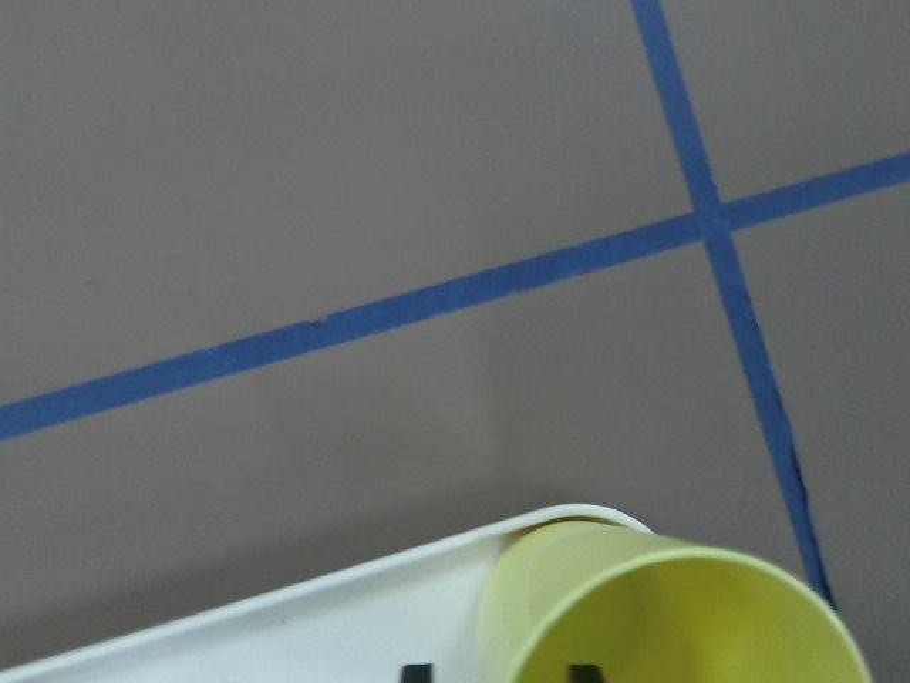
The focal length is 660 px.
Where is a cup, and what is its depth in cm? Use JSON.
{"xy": [646, 608], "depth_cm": 20.4}
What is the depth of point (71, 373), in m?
0.198
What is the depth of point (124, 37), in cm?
20.6
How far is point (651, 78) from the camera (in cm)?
22.3
